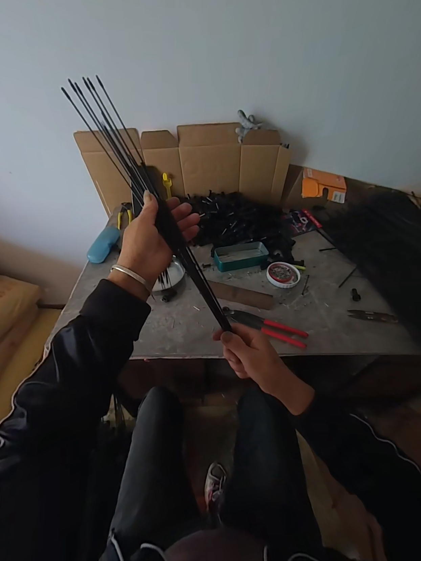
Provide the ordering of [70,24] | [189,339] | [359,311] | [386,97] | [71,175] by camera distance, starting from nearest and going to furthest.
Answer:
[189,339] < [359,311] < [70,24] < [386,97] < [71,175]

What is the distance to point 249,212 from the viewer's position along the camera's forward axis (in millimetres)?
787

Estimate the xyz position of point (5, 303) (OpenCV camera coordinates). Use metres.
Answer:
(-0.936, 0.103, 1.051)

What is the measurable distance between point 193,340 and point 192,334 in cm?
1.9

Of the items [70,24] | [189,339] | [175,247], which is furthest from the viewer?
[70,24]

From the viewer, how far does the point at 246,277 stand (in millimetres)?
655

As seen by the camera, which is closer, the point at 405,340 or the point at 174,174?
the point at 405,340

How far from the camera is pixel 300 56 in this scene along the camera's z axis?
1.131m

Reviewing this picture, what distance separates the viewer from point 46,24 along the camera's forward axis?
762 millimetres

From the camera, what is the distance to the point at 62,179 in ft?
3.706

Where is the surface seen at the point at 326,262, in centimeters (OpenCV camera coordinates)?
(36.0, -5.6, 71.4)

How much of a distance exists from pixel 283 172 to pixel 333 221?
0.281 metres

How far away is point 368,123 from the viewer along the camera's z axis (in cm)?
101.3

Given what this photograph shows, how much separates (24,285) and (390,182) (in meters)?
1.755

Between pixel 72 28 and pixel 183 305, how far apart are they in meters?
1.010

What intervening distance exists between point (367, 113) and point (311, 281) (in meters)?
0.900

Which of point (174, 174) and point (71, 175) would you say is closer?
point (174, 174)

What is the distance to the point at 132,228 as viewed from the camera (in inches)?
12.17

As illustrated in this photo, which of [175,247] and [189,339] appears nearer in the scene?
[175,247]

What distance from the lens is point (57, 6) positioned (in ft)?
2.372

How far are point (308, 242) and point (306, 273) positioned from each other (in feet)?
0.526

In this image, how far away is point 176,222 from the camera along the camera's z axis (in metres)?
0.363

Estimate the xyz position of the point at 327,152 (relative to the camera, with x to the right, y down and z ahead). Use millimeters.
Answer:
(627, -683, 1230)
